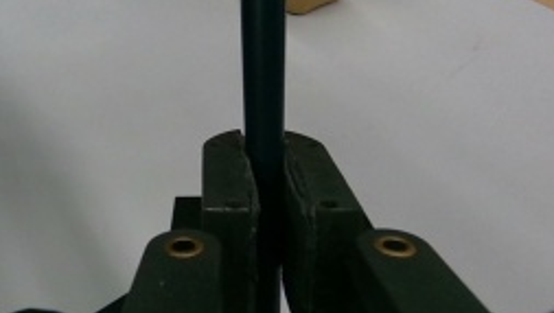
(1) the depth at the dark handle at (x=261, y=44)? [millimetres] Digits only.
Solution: 75
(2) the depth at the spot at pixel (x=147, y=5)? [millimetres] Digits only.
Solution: 335
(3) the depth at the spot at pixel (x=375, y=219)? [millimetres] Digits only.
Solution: 227
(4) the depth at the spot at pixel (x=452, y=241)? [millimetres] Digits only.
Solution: 224
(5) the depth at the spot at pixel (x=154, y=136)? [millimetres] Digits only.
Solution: 245
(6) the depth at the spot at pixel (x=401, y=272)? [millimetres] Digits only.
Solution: 67
